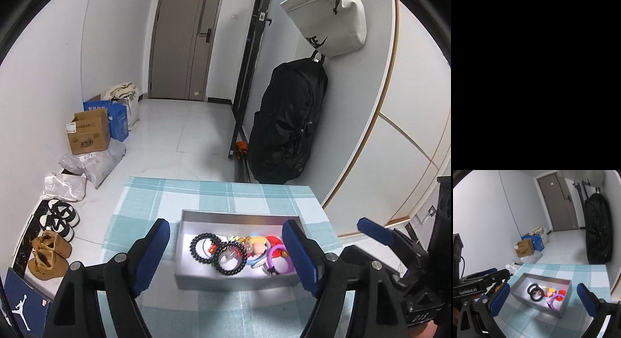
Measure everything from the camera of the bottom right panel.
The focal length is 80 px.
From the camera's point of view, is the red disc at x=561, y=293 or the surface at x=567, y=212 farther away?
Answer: The surface at x=567, y=212.
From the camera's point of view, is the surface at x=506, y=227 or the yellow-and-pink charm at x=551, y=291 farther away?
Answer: The surface at x=506, y=227.
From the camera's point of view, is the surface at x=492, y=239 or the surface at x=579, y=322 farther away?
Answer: The surface at x=492, y=239.
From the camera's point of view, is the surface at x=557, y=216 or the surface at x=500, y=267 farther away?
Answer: The surface at x=557, y=216.
